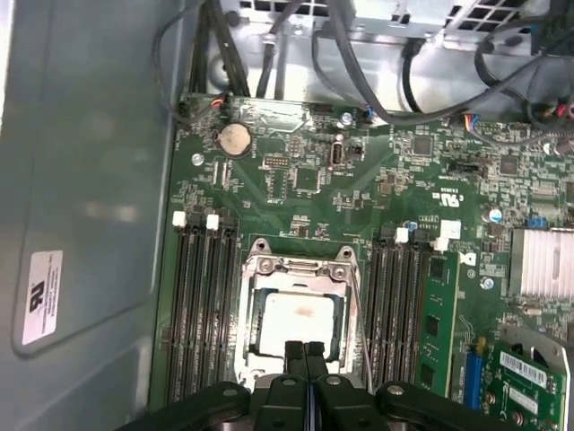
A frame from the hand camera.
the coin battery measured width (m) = 0.02
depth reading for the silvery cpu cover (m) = 0.22
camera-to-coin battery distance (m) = 0.23
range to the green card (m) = 0.20
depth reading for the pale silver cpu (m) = 0.22
